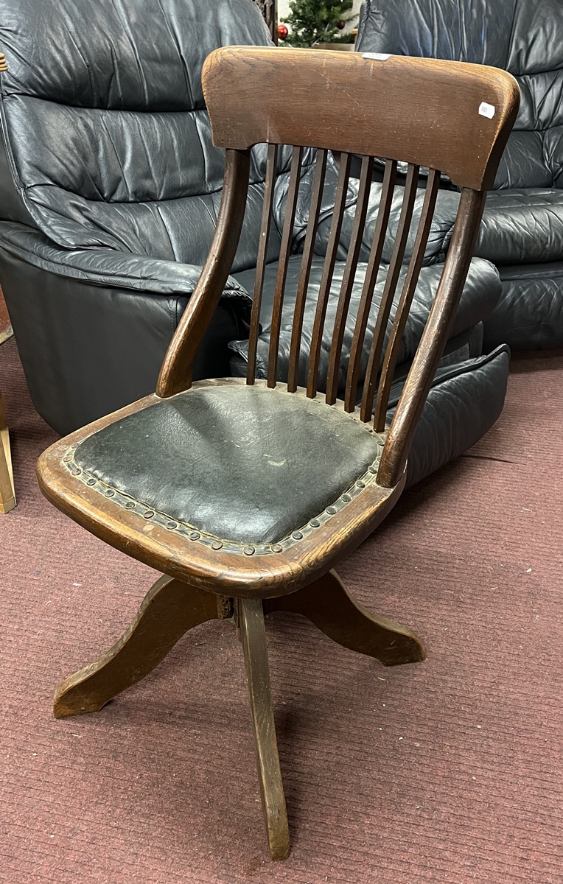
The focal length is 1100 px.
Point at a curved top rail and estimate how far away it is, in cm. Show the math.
Position in the image: (364, 107)
Opposite edges: (205, 85), (513, 123)
Span in the image = sqrt((513 - 205)^2 + (123 - 85)^2) = 310 px
Actual span: about 34.5 cm
Distance from the camera = focal length * actual span / span in the image = 1100 * 34.5 / 310 = 122.4 cm
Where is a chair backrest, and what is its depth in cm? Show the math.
Position in the image: (347, 128)
Opposite edges: (372, 57), (379, 478)
Span in the image = sqrt((379 - 372)^2 + (478 - 57)^2) = 421 px
Actual span: about 47.6 cm
Distance from the camera = focal length * actual span / span in the image = 1100 * 47.6 / 421 = 124.4 cm
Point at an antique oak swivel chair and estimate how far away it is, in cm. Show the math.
Position in the image: (273, 437)
Opposite edges: (273, 857), (397, 59)
Span in the image = sqrt((397 - 273)^2 + (857 - 59)^2) = 808 px
Actual span: about 91.4 cm
Distance from the camera = focal length * actual span / span in the image = 1100 * 91.4 / 808 = 124.4 cm
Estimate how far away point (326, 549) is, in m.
1.14
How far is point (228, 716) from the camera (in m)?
1.44
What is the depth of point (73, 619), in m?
1.58
